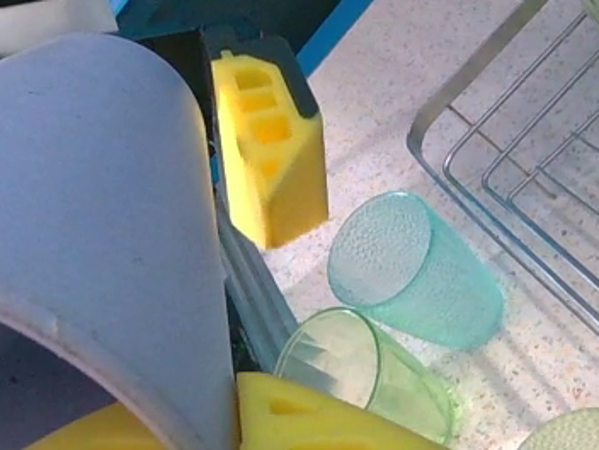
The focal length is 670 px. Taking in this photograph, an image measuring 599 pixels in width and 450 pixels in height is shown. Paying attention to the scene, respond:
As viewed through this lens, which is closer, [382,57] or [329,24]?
[382,57]

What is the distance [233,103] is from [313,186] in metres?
0.033

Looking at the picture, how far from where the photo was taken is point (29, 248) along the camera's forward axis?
61 mm

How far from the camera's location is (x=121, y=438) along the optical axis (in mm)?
73

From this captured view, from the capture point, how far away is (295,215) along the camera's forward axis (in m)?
0.180

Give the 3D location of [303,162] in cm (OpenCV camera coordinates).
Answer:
(0.1, -1.7, 18.0)

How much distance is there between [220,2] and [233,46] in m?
0.581

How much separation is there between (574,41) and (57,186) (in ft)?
1.658

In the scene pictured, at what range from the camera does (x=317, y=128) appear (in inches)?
7.29

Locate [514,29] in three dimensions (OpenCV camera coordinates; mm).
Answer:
(126, -115, 399)

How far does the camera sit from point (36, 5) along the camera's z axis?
19.8 centimetres

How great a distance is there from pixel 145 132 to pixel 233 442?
5.9 cm

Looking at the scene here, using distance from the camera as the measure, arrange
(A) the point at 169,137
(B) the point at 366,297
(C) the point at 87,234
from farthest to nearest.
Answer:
(B) the point at 366,297, (A) the point at 169,137, (C) the point at 87,234

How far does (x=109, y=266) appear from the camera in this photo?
0.069 metres

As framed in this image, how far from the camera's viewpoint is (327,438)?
7.4 cm

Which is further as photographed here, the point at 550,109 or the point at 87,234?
the point at 550,109

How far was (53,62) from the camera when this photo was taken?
0.392ft

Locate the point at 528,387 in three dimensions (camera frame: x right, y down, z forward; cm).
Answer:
(13.1, 9.3, 41.3)

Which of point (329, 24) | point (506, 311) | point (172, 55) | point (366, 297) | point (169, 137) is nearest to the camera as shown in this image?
point (169, 137)

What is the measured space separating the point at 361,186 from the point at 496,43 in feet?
0.726

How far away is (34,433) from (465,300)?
322mm

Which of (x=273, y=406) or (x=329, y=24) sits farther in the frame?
(x=329, y=24)

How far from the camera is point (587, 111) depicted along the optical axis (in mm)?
469
